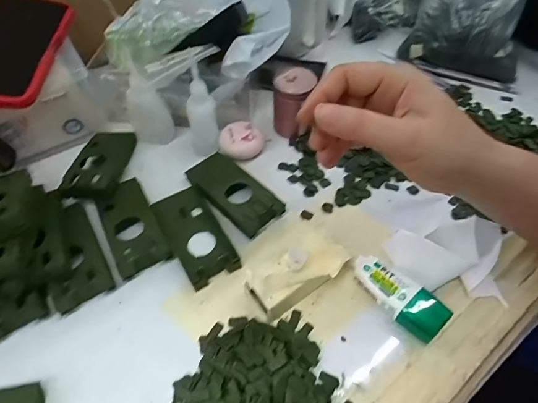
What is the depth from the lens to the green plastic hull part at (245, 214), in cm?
36.4
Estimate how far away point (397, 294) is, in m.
0.287
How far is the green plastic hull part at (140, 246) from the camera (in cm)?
34.2
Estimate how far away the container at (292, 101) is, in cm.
40.6
